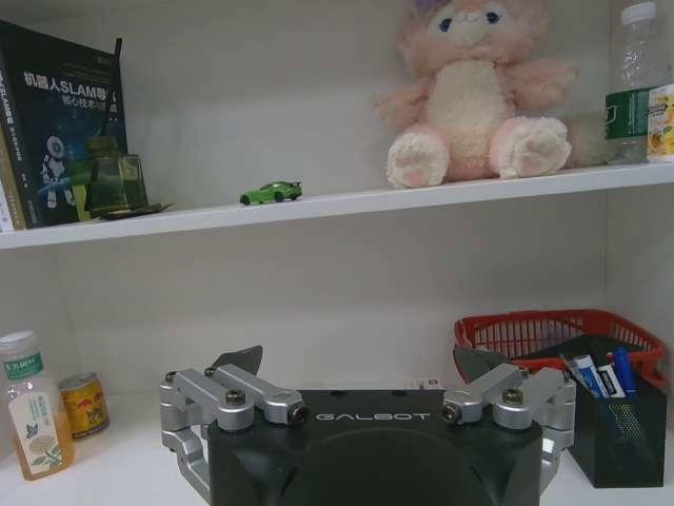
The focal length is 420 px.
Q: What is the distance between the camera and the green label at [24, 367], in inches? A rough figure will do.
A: 22 inches
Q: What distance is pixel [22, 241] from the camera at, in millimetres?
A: 498 millimetres
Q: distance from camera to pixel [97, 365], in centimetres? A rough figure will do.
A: 80 centimetres
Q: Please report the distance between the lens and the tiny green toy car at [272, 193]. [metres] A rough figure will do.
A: 0.51 metres
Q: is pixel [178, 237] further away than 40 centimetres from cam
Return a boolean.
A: true
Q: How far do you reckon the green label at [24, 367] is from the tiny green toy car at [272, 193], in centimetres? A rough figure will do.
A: 42 centimetres
